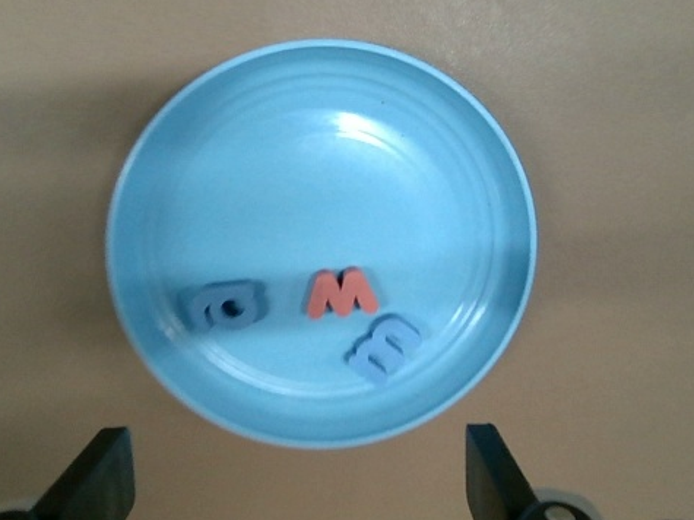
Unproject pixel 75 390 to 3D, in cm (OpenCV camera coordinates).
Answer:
(-14.5, 6.9, 30.1)

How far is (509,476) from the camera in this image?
12.3 centimetres

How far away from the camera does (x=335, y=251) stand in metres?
0.282

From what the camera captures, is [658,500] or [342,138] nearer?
[342,138]

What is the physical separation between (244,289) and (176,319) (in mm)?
37

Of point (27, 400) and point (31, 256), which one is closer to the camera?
point (31, 256)

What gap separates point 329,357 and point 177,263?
91 millimetres

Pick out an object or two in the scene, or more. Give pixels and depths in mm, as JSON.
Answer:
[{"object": "red letter", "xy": [341, 294], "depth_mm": 284}]

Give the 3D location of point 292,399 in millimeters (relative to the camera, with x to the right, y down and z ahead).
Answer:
(-28, 72, 297)

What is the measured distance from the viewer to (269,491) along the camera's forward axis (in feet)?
1.082

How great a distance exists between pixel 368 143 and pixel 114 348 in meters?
0.169

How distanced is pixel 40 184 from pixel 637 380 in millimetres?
333

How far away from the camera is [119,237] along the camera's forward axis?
25.3 cm

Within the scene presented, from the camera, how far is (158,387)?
0.998 feet

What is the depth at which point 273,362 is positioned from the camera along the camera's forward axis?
29.5 centimetres

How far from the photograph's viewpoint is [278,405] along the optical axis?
29.5 centimetres

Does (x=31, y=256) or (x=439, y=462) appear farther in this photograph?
(x=439, y=462)

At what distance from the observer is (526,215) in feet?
0.862
